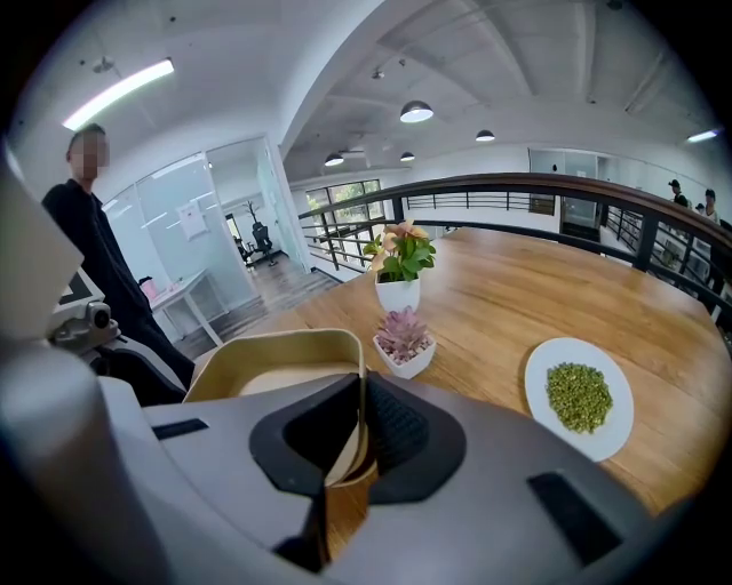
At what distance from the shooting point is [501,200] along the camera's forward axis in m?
4.148

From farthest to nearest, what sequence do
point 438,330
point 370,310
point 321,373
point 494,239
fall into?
1. point 494,239
2. point 370,310
3. point 438,330
4. point 321,373

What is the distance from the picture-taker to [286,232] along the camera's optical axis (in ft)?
9.881

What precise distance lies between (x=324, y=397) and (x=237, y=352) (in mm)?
143

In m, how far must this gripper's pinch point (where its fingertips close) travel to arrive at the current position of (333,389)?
0.024

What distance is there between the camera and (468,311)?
0.261 meters

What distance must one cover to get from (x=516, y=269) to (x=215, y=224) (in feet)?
10.256

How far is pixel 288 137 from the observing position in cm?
191.1

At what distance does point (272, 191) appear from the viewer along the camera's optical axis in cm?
265.5

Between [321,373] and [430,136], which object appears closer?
[321,373]

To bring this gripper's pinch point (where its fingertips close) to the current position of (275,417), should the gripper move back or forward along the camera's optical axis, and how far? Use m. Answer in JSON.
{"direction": "back", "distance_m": 0.051}

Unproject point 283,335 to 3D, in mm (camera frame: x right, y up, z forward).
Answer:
(-81, -45, 154)

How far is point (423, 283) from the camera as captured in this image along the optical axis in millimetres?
362

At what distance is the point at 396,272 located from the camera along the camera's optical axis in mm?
246

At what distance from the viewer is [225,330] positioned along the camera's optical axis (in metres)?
1.866

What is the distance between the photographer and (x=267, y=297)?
248.5 cm

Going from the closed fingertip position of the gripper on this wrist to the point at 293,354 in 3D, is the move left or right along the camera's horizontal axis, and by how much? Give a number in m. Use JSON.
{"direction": "left", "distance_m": 0.067}

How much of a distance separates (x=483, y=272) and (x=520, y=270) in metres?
0.096

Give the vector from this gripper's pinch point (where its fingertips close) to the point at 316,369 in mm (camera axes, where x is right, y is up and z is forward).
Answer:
(-42, -26, 50)

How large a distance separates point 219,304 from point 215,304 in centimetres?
5.4

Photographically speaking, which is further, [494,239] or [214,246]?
[214,246]

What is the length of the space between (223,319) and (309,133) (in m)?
4.746

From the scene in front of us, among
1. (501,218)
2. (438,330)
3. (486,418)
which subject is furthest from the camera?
(501,218)

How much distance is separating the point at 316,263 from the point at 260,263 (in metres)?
2.514

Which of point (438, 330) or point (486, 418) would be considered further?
point (438, 330)

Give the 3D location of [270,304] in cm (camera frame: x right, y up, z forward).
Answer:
(-136.4, -22.0, 225.8)

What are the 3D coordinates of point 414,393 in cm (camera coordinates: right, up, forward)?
(2.5, -5.4, 8.0)
